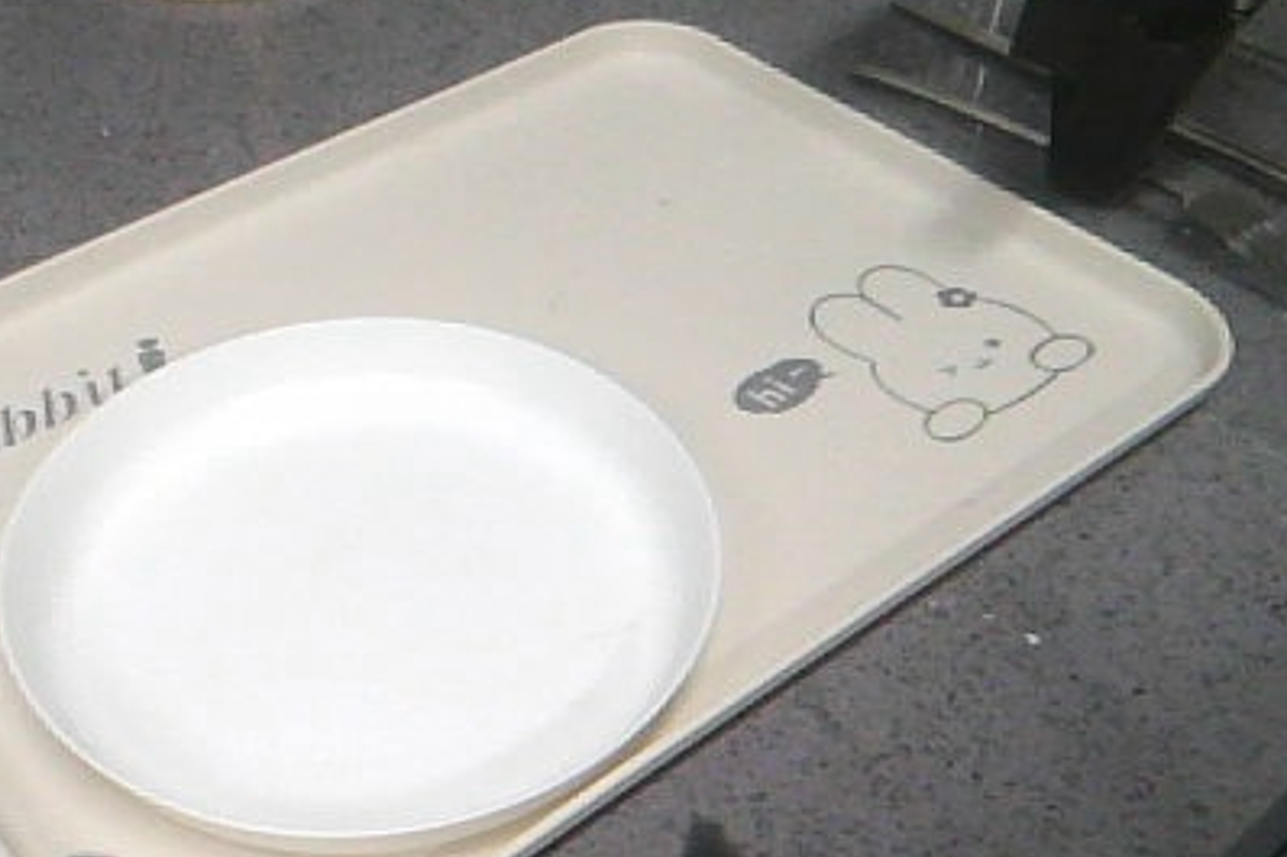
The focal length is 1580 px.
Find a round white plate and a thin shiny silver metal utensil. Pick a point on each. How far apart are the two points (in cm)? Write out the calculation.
Round white plate: pixel (360, 580), depth ≈ 41.4 cm
Thin shiny silver metal utensil: pixel (1194, 137), depth ≈ 53.5 cm
Difference across the image ≈ 31.3 cm
Depth difference = 53.5 - 41.4 = 12.1 cm
Straight-line distance = √(difference across the image² + depth difference²) = √(31.3² + 12.1²) = 33.6 cm
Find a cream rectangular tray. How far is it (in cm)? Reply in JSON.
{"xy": [890, 354], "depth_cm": 47.0}
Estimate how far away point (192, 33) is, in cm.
62.5
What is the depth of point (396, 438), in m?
0.450
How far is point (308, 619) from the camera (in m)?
0.405
